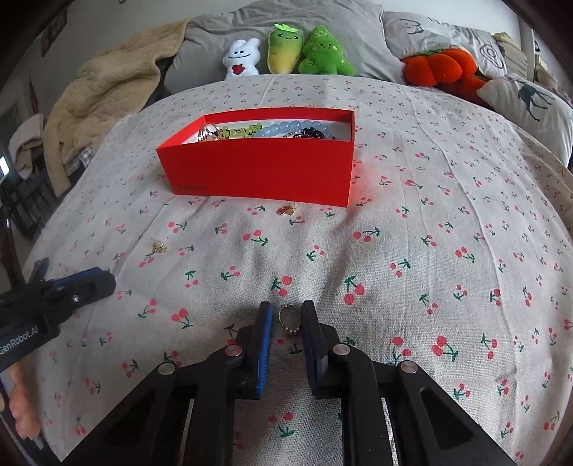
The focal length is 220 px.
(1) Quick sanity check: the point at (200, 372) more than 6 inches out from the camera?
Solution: no
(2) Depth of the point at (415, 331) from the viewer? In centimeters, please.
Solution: 9.8 centimeters
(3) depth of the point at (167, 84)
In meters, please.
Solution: 0.597 meters
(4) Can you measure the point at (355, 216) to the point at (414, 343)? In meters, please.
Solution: 0.099 meters
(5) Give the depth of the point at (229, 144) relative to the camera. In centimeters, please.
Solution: 15.0 centimeters
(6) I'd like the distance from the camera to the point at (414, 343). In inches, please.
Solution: 3.7 inches
